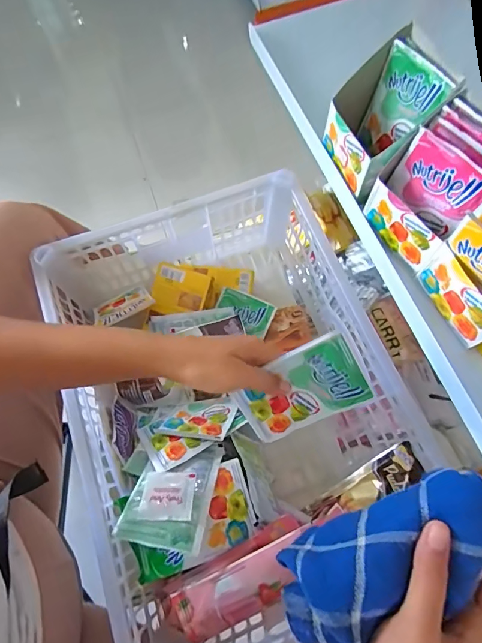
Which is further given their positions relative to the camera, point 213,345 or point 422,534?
point 213,345

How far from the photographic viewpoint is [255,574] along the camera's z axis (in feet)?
1.101

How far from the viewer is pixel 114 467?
0.394 m

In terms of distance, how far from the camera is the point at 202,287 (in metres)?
0.490

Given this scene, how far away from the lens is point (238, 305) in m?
0.503

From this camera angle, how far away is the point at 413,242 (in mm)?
340

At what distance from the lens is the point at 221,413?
440 millimetres

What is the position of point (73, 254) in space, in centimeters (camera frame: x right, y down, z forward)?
(-19.3, -7.8, 44.1)

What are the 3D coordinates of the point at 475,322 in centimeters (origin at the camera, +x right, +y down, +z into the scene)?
(19.0, 0.1, 31.0)

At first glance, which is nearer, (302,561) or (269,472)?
(302,561)

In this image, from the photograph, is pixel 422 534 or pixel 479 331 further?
pixel 479 331

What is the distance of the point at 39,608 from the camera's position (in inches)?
12.66

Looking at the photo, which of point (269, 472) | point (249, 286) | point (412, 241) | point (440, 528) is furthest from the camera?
point (249, 286)

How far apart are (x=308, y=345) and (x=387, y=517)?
0.461ft

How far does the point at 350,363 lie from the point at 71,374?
236 mm

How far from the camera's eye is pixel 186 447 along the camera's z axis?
410mm

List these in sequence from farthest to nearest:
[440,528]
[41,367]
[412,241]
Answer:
[412,241] → [41,367] → [440,528]

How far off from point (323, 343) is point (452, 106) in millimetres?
214

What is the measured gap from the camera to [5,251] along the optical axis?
461 millimetres

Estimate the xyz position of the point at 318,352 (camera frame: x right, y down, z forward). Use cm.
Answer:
(6.7, 2.7, 33.0)

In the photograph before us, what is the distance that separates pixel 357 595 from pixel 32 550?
0.287 m

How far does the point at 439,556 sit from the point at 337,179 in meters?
0.679

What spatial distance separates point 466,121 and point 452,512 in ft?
0.919
